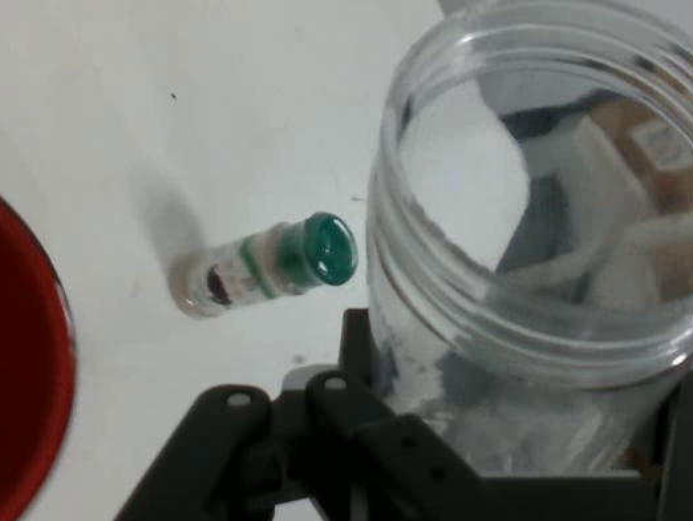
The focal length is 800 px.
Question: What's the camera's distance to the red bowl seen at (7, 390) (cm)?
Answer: 32.0

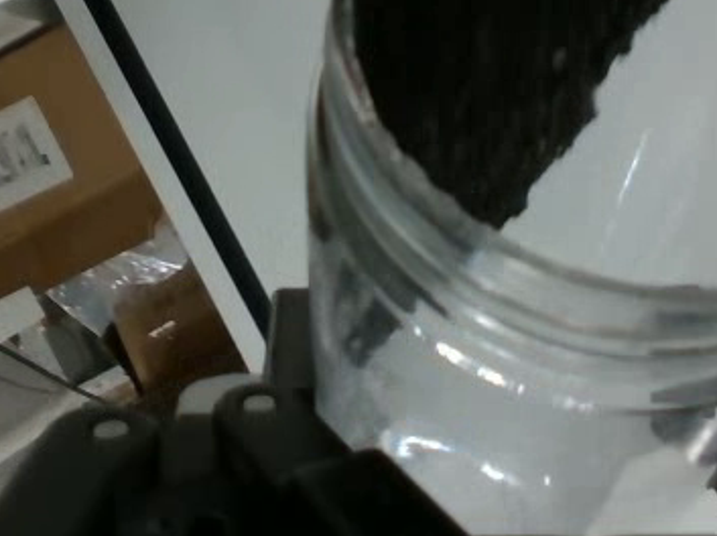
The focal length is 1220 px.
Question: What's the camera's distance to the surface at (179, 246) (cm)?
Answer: 127.8

